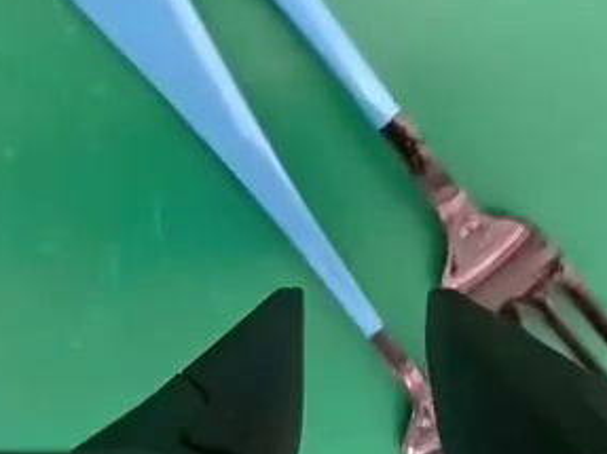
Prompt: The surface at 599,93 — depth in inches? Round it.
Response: Around 6 inches.

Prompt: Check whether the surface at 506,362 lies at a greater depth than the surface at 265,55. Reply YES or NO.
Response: NO.

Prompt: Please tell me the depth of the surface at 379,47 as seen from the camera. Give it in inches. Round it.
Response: Around 5 inches.

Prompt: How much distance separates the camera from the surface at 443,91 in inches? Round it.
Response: Around 5 inches.

